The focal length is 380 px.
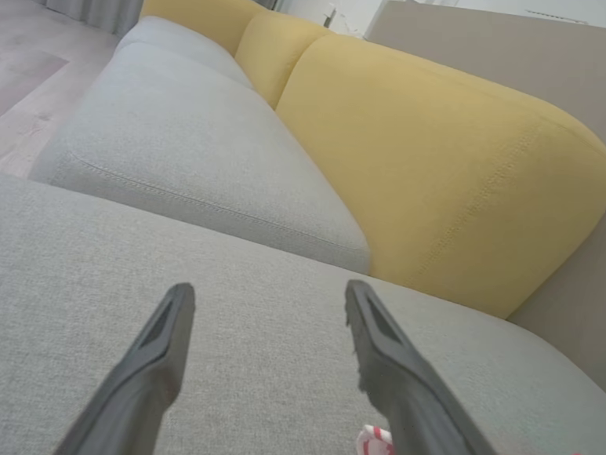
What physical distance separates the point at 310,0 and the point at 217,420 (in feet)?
9.402

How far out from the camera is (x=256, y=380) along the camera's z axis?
23.9 centimetres

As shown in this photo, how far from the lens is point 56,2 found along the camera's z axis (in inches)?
114.60

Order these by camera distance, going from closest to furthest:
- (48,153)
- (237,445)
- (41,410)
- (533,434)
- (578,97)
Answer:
1. (41,410)
2. (237,445)
3. (533,434)
4. (48,153)
5. (578,97)

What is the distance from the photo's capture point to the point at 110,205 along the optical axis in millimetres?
362

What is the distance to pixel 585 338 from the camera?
723mm

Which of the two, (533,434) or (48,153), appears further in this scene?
(48,153)

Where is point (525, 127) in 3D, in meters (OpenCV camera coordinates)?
(0.343, -0.154, 0.634)

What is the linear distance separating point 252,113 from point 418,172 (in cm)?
52.8

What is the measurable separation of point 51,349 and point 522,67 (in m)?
1.178

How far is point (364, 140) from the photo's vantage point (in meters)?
0.947

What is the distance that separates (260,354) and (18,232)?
195mm

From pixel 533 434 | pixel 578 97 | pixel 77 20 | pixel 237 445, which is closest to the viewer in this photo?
pixel 237 445

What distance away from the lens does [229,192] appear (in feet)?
1.915

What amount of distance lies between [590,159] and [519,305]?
31.9 cm

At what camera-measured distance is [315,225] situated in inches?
25.73

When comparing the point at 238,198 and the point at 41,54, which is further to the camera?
the point at 41,54

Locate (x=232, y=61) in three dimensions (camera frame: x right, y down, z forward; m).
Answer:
(-0.367, -0.855, 2.028)

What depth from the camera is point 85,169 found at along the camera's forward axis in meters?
0.485

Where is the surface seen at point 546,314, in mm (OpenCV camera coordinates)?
(483, 175, 787)

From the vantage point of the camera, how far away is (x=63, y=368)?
0.184 metres

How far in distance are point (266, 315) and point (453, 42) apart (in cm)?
127.4
